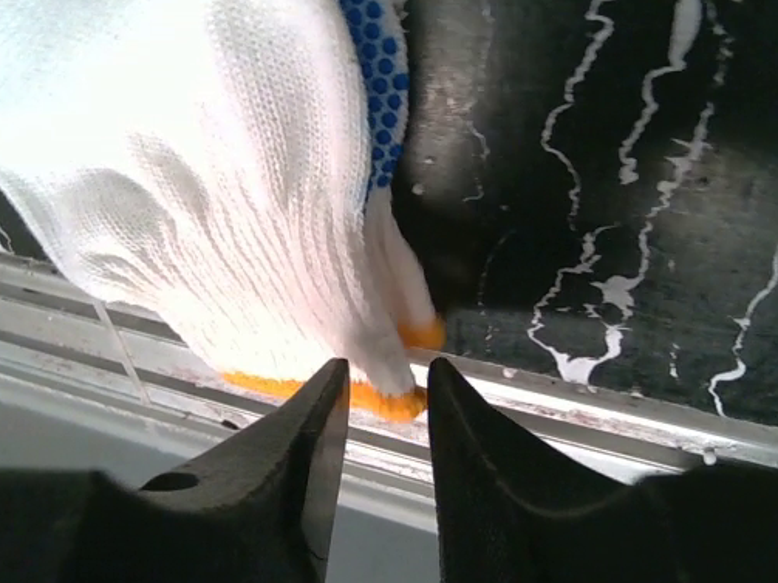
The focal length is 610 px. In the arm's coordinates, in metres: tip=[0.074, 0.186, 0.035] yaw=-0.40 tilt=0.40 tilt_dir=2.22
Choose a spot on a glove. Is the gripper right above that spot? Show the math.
Glove: at (175, 87)
Spot straight below the gripper: (388, 373)
Offset right in the image: about -0.049 m
Offset up in the image: about 0.063 m
Image right, in the arm's axes = (cos(yaw), sin(yaw)) = (cos(-0.40), sin(-0.40)) = (0.921, -0.389)
Image up, in the arm's axes = (-sin(yaw), cos(yaw)) = (0.389, 0.921)
Move = offset right * image right + offset up * image up = -0.049 * (0.921, -0.389) + 0.063 * (0.389, 0.921) = (-0.021, 0.077) m
Goal = tip + move = (0.074, 0.186) + (-0.021, 0.077) = (0.053, 0.263) m
Distance to move = sqrt((-0.021)^2 + 0.077^2) = 0.080 m
Lined up (within 0.02 m)? 0.080 >= 0.02, so no
